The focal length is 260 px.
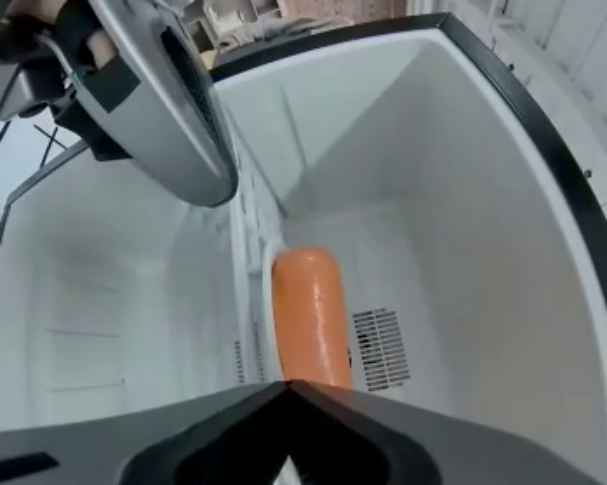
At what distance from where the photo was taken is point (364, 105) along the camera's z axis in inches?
7.06

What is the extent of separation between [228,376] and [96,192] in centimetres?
24.4

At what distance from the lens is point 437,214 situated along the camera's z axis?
0.672ft

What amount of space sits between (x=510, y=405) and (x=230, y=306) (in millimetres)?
290

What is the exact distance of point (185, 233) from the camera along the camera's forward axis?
0.986 ft

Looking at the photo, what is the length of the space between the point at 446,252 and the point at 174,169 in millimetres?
203

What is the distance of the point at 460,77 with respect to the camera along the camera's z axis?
12.5 centimetres

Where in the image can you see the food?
(310, 306)

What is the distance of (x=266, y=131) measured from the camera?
188 millimetres

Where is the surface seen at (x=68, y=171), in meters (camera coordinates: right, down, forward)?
(-0.196, -0.063, 0.171)

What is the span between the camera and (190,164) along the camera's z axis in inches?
3.96

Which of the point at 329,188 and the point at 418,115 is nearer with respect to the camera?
the point at 418,115

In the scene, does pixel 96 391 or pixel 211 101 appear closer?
pixel 211 101

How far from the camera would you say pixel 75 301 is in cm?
23.3

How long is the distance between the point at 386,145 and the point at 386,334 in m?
0.190

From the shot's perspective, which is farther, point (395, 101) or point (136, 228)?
point (136, 228)

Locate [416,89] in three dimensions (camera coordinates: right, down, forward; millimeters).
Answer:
(80, -108, 165)

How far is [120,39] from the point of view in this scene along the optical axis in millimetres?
61
